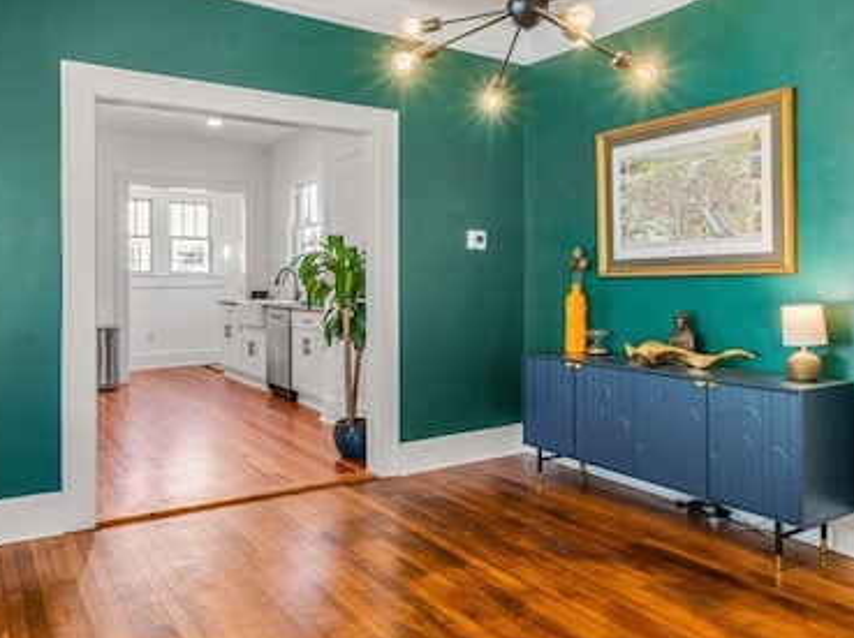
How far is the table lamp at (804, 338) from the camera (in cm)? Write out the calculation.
Opposite edges: (802, 303), (808, 382)
True size ≈ 33.3 cm
Size in the image = √((808 − 802)² + (382 − 303)²) = 79 px
Focal length ≈ 700 px
Distance = focal length × true size ÷ size in the image = 700 × 33.3 ÷ 79 = 295.1 cm
